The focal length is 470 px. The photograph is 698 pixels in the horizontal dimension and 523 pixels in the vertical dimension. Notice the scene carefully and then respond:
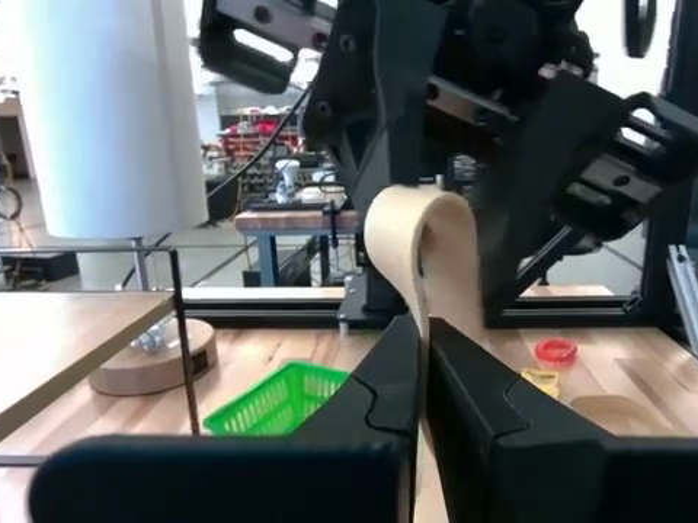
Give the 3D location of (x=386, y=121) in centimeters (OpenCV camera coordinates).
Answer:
(1.0, -3.7, 12.3)

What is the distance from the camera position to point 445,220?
0.110 metres

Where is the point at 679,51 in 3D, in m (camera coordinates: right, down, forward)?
(0.393, -0.250, 0.532)

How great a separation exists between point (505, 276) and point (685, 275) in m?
0.567

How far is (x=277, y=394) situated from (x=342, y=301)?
0.993 feet

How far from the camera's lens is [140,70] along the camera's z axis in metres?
0.443

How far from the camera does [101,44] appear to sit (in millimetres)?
428

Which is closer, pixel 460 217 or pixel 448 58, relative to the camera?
pixel 460 217

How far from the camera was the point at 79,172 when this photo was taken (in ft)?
1.479

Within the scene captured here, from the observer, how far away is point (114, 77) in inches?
17.18

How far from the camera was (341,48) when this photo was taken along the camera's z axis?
0.142 m

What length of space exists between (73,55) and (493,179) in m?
0.430

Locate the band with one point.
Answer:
(419, 240)

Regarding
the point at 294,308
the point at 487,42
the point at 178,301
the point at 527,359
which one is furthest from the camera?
the point at 294,308

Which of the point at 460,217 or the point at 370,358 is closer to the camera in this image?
the point at 370,358

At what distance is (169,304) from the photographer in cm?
35.2

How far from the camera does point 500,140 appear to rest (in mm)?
173

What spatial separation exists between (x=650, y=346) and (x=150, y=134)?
607 mm
